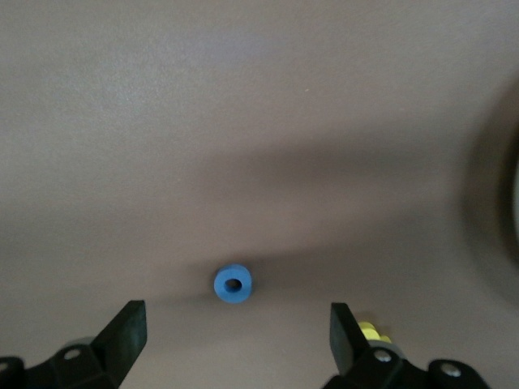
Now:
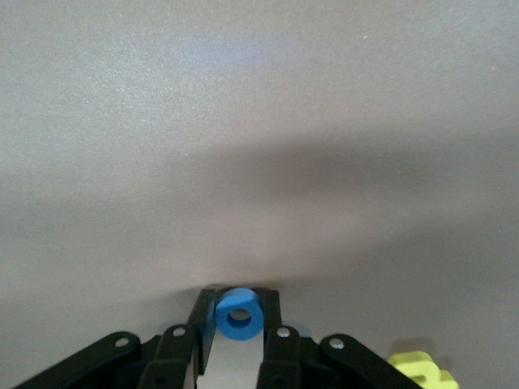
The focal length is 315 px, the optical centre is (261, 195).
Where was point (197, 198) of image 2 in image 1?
[187, 212]
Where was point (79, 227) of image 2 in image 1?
[98, 237]
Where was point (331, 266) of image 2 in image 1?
[291, 259]
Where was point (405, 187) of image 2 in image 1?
[343, 198]
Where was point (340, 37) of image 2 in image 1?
[287, 91]
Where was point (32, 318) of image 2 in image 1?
[63, 309]
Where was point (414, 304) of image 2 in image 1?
[356, 285]
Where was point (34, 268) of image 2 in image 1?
[64, 270]
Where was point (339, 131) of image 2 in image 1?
[290, 159]
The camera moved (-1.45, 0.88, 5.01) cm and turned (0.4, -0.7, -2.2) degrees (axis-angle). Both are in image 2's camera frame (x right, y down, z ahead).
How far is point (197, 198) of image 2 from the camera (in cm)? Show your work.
In image 1: (187, 212)
Lens distortion: small
With the camera's turn undone = (187, 212) rotated by (-0.4, 0.7, 2.2) degrees = (190, 211)
Shift in y = 211 - 198 = 13 px
Pixels from centre = 211 - 195 = 16 px
Depth = (focal length * move down - pixels from centre * move ahead) / shift = (315 * 0.88 - 16 * 5.01) / 13 = (277.2 - 80.16) / 13 = 197.04 / 13 = 15.2 cm
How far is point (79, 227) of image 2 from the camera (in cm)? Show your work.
In image 1: (98, 237)
Lens distortion: small
With the camera's turn undone = (98, 237) rotated by (-0.4, 0.7, 2.2) degrees = (101, 233)
Shift in x = 101 - 79 = 22 px
Pixels from centre = 101 - 261 = -160 px
Depth = (focal length * move right - pixels from centre * move ahead) / shift = (315 * (-1.45) - (-160) * 5.01) / 22 = (-456.75 - (-801.6)) / 22 = 344.85 / 22 = 15.7 cm
